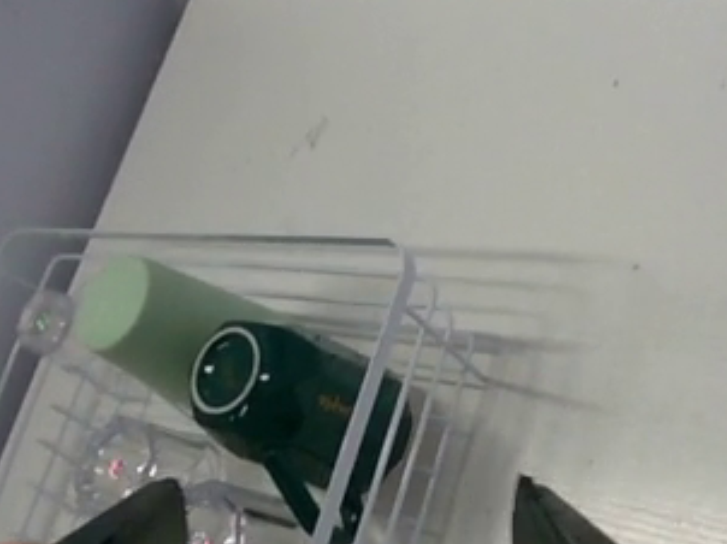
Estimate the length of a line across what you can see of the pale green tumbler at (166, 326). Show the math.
Actual span ~ 6.5 cm
Endpoints: (135, 376), (196, 280)
Span in pixels = sqrt((196 - 135)**2 + (376 - 280)**2) = 114 px
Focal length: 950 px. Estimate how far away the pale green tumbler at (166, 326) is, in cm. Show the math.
Distance = focal length * actual span / span in pixels = 950 * 6.5 / 114 = 54.2 cm
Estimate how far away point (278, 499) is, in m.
0.613
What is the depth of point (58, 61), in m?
0.865
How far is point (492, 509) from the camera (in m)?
0.521
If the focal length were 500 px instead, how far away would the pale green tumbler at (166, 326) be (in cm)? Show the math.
Distance = focal length * actual span / span in pixels = 500 * 6.5 / 114 = 28.5 cm
